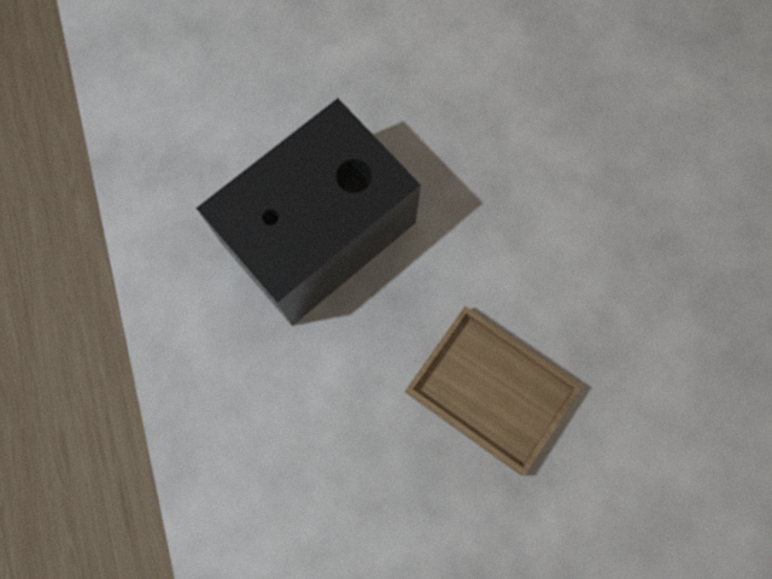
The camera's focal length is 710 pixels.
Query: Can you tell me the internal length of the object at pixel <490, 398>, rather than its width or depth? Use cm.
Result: Around 10 cm
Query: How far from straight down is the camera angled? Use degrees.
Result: Around 14 deg
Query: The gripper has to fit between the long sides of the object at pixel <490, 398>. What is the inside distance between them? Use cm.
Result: Around 7 cm
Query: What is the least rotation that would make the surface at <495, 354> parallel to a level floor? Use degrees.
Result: Around 0 deg
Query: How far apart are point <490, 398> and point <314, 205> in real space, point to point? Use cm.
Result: Around 19 cm
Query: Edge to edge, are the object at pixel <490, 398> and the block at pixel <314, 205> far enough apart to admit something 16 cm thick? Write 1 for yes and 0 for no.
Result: 0
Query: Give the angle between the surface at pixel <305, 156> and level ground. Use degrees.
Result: Around 0 deg
